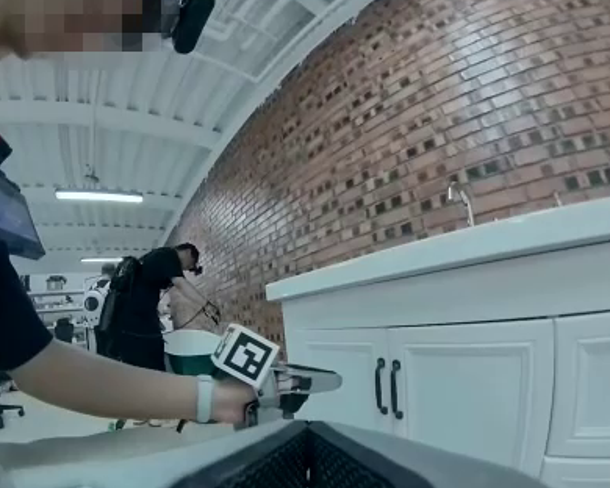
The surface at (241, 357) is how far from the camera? about 11.1 in
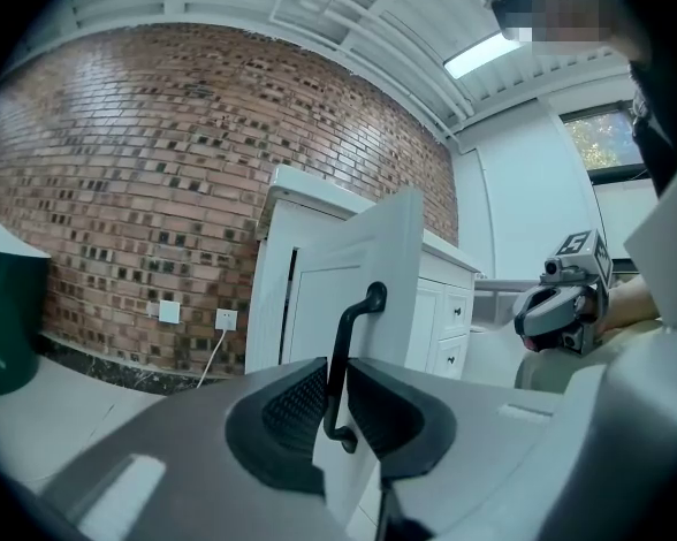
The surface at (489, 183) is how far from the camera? about 54.5 in
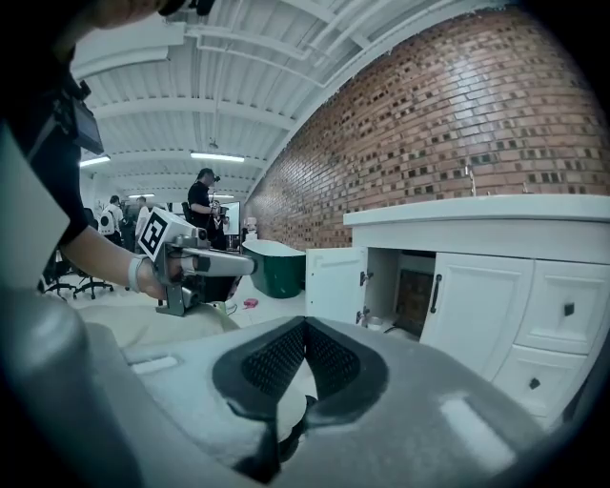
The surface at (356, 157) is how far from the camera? about 44.1 in
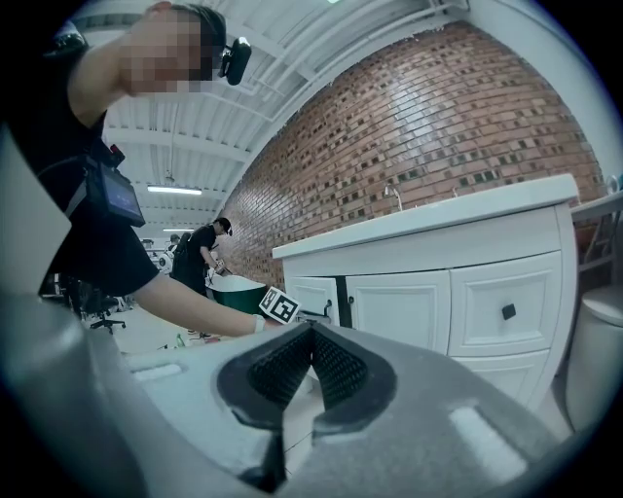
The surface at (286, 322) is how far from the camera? about 13.0 in
